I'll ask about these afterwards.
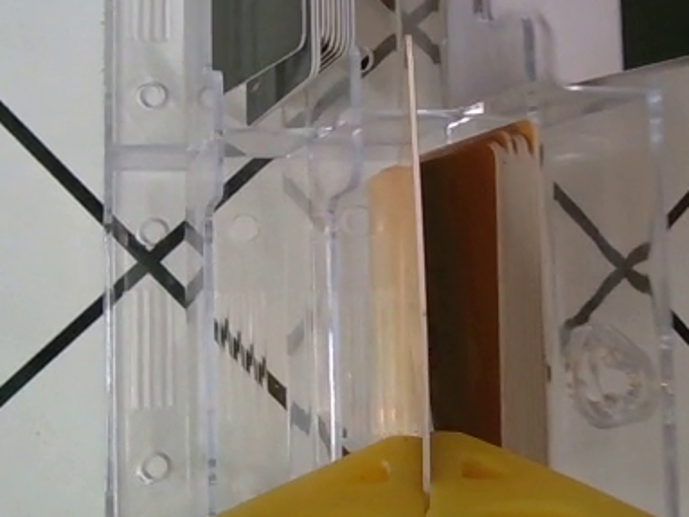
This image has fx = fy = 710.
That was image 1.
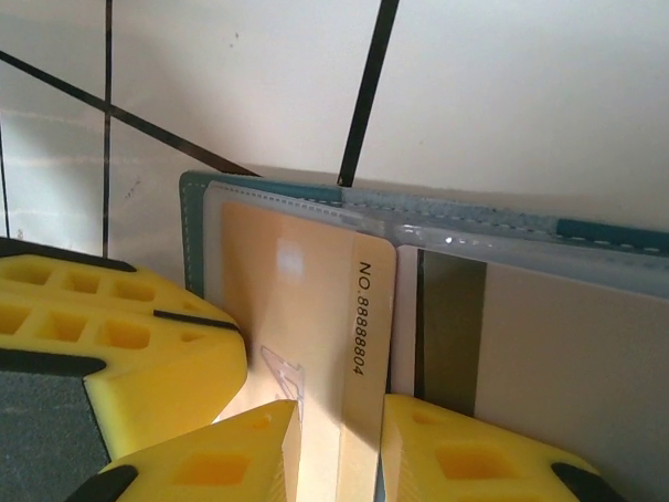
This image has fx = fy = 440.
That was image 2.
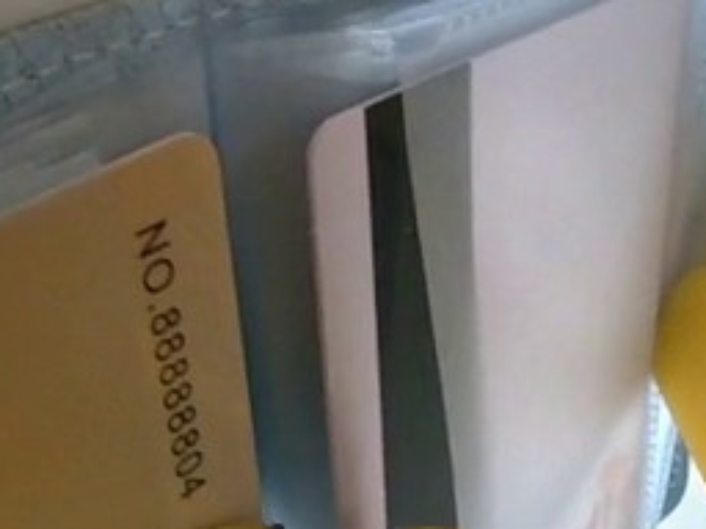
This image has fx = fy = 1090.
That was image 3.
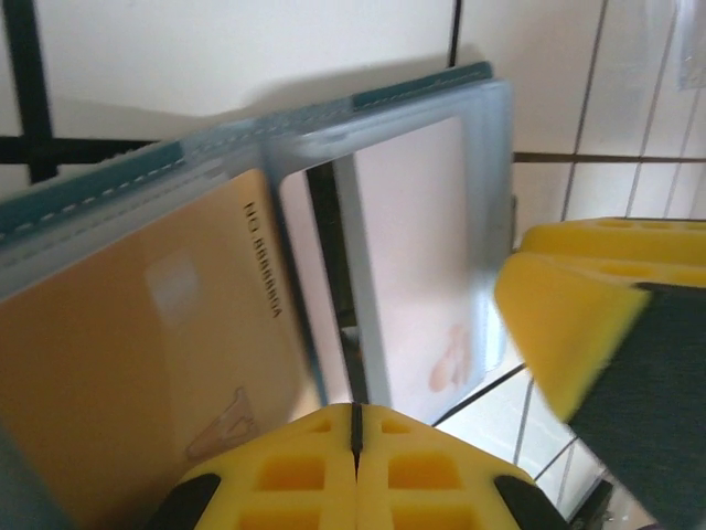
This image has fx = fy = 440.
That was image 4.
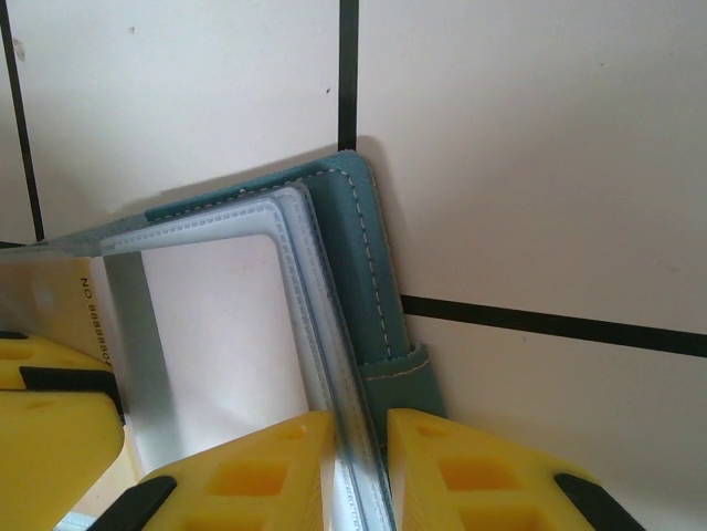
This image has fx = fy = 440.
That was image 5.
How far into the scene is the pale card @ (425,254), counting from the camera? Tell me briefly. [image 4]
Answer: I'd estimate 0.115 m.
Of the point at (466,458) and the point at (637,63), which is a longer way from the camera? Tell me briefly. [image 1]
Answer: It would be the point at (637,63).
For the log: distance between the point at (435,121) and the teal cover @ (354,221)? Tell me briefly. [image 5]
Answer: About 0.024 m apart.
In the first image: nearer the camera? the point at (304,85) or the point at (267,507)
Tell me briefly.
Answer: Pretty sure it's the point at (267,507).
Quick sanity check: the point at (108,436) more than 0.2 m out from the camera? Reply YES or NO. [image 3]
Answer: NO.
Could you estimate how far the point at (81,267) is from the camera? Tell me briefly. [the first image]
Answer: Somewhere near 0.193 m.
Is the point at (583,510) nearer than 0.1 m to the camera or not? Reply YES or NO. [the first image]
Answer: YES.
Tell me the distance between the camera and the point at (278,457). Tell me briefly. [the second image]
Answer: 0.067 m or so.
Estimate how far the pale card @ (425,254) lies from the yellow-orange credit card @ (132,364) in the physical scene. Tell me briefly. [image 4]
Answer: I get 0.074 m.
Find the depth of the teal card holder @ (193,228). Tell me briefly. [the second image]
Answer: 0.129 m or so.
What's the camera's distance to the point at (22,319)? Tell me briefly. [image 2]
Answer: I'd say 0.090 m.
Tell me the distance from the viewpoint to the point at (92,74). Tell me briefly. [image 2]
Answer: That's 0.148 m.
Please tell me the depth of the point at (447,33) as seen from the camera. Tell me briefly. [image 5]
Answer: I'd estimate 0.075 m.
